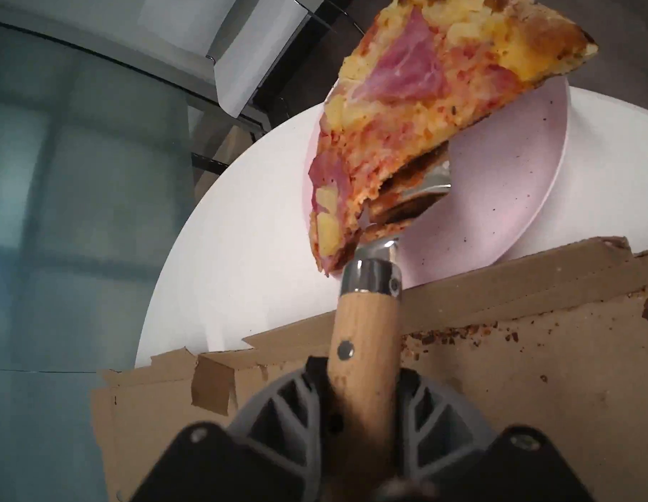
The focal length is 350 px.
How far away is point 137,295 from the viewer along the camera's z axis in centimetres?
93.2

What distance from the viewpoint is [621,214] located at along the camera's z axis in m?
0.127

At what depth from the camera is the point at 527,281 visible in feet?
0.430

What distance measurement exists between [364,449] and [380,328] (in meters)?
0.036

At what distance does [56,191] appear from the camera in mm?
935

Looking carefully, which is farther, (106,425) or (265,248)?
(106,425)

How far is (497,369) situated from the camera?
0.507 ft

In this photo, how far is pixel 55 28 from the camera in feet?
3.990

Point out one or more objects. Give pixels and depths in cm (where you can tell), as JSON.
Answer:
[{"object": "pizza slice", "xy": [422, 87]}, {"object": "plate", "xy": [501, 179], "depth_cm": 17.0}, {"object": "pizza server", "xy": [365, 318], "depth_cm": 11.0}]

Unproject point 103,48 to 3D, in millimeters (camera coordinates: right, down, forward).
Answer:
(-927, -847, 1363)

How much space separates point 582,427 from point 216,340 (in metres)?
0.340

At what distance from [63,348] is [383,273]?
0.888 m

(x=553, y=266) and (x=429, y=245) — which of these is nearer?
(x=553, y=266)

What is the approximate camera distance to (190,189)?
4.277 ft

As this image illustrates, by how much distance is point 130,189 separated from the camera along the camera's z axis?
1117 mm

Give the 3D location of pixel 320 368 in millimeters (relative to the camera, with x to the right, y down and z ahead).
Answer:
(-2, 38, 111)

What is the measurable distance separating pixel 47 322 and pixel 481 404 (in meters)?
0.923

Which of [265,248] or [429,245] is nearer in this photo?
[429,245]
